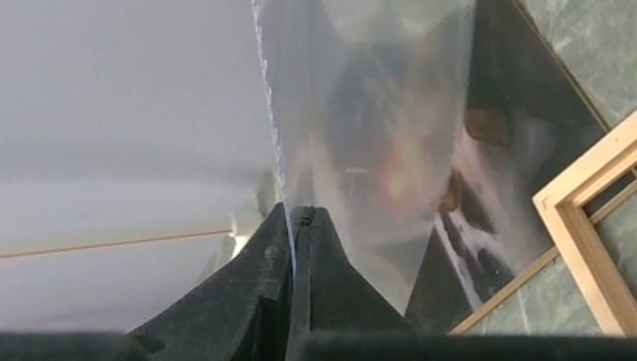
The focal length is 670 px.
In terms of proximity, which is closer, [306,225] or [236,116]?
[306,225]

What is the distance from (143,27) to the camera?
62.4cm

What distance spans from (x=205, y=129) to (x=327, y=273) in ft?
2.370

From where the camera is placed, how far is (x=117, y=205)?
2.938 feet

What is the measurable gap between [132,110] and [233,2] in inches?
7.22

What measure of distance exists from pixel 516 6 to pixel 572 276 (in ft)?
0.683

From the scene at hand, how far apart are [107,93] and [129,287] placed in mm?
500

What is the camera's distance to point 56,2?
22.32 inches

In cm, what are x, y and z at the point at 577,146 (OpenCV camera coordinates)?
(18.3, -2.5, 47.3)

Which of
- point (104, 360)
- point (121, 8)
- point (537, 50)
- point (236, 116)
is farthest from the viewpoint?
point (236, 116)

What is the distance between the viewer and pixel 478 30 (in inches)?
21.70

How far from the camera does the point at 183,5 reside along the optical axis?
0.615 metres

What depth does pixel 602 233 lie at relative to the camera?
18.23 inches

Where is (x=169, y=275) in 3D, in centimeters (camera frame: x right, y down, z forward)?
(-24.4, 15.3, 111.9)

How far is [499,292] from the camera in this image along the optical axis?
546 millimetres

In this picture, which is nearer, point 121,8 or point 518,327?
point 518,327

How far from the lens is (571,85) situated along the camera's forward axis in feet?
1.558

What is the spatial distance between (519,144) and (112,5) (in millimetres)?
370

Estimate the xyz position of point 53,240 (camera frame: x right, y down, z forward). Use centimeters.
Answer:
(-35.4, 7.9, 90.9)

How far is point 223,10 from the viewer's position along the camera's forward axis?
0.638 metres

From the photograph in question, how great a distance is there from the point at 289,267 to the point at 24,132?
682 millimetres

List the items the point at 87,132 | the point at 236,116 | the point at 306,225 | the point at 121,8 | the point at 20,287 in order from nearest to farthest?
the point at 306,225, the point at 121,8, the point at 87,132, the point at 236,116, the point at 20,287

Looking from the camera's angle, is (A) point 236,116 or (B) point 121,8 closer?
(B) point 121,8
